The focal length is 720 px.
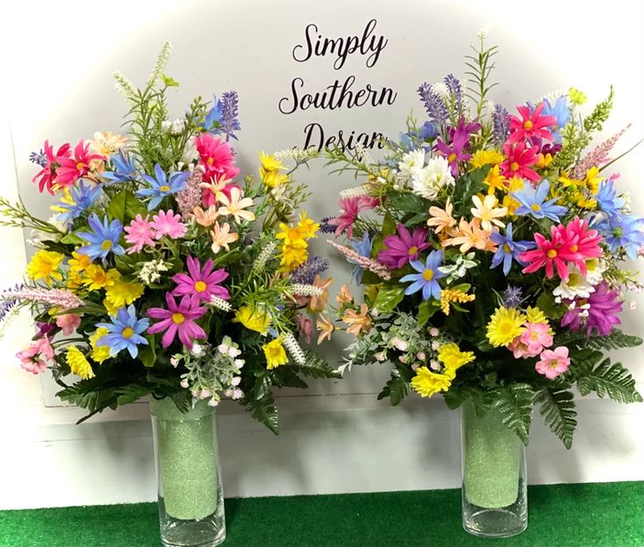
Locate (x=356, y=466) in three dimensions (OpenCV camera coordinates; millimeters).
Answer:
(70, 393, 1459)

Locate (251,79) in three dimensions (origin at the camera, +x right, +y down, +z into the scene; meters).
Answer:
(-0.13, -0.36, 1.35)

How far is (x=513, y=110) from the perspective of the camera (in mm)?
1368

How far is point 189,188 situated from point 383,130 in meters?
0.46

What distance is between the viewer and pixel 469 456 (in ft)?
4.05

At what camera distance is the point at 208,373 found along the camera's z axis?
1099 millimetres

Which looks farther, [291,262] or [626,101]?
[626,101]

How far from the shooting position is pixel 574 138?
113 centimetres

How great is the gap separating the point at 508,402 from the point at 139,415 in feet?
2.46

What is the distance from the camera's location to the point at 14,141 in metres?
1.38

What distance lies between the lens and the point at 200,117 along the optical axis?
117 centimetres

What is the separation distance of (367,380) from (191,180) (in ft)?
1.91

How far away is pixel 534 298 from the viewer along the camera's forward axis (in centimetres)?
109

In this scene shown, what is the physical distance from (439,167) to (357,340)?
1.05ft

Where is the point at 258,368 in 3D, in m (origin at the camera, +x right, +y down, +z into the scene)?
(-0.10, 0.15, 1.14)

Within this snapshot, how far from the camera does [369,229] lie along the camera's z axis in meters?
1.23

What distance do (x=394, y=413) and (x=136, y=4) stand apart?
3.05 feet

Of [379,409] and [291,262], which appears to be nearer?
[291,262]

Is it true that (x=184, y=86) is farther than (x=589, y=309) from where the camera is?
Yes

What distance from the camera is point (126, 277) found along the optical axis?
1.03 metres

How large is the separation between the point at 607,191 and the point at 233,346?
602mm
